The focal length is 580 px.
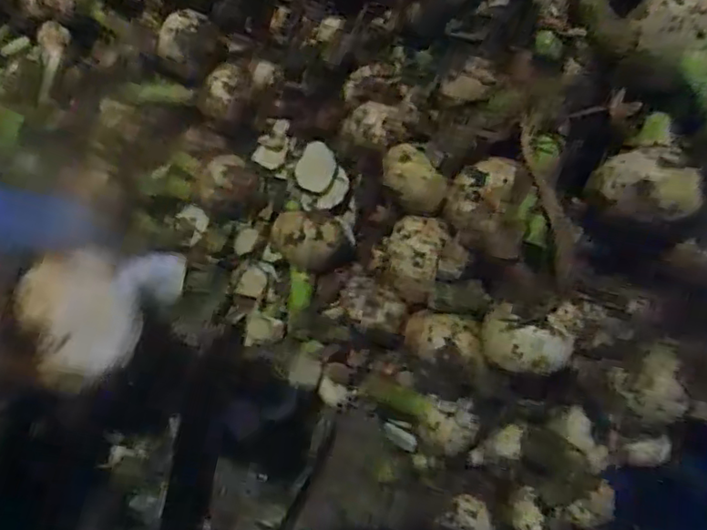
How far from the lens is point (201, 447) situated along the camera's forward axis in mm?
448

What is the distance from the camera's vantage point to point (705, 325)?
36.3 centimetres

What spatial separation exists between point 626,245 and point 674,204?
4.5 cm

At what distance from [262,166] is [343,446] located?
0.245 metres

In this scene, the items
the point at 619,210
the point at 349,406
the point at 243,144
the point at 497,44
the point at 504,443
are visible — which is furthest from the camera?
the point at 243,144

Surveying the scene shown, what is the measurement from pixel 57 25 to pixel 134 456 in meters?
0.373

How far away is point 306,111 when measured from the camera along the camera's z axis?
0.493m

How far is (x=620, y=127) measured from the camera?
1.080 ft

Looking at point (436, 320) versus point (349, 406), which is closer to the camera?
point (436, 320)

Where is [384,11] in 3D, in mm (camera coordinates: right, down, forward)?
(22, -180, 413)

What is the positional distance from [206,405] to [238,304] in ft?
0.276

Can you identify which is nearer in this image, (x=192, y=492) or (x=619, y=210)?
(x=619, y=210)

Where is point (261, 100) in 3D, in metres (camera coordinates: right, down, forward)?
(-0.081, -0.144, 0.503)

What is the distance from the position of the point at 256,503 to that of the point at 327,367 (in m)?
0.116

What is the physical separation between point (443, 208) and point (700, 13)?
0.164 m

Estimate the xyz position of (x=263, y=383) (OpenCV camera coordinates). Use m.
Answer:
(-0.073, 0.096, 0.465)

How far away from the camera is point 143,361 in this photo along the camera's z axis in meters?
0.459

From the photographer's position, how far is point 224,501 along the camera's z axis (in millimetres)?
438

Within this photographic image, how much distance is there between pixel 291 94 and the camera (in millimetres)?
492

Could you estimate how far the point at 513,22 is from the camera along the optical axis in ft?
1.153

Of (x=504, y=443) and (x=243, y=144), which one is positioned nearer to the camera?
(x=504, y=443)

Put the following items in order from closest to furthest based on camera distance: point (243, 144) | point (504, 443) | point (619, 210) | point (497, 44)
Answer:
1. point (619, 210)
2. point (497, 44)
3. point (504, 443)
4. point (243, 144)

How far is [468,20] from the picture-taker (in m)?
0.362
